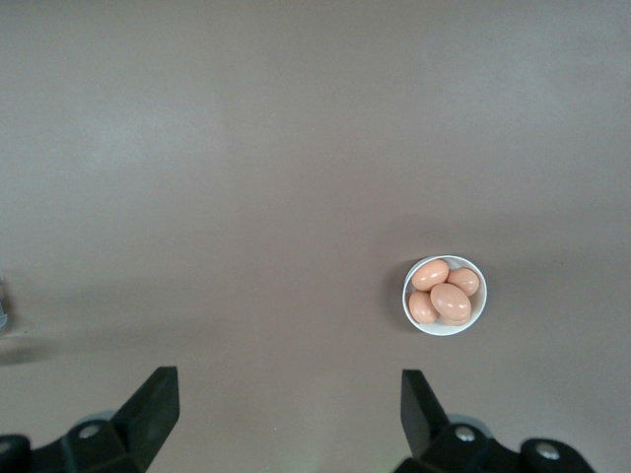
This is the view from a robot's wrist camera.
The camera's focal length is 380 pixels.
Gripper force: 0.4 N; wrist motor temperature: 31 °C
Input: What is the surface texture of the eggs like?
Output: The eggs look smooth and slightly shiny.
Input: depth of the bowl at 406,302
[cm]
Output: 56.1 centimeters
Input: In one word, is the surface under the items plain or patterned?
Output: Plain
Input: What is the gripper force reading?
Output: 0.4 N
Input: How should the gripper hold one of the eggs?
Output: Gently, with a light grip
